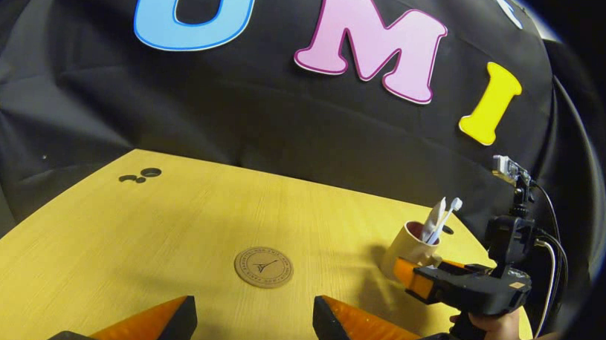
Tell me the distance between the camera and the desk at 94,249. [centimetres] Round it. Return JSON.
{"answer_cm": 23}
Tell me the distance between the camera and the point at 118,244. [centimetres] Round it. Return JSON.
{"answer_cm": 26}
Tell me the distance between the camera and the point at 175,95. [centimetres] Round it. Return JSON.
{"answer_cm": 50}
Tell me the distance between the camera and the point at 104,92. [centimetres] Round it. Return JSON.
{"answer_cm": 44}
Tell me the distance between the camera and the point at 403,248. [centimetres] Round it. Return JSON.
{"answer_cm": 35}
